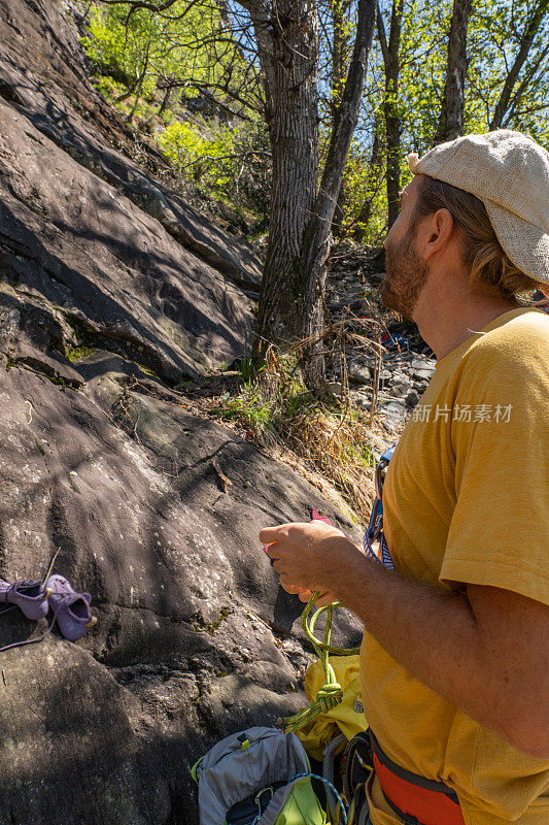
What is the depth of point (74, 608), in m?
1.968
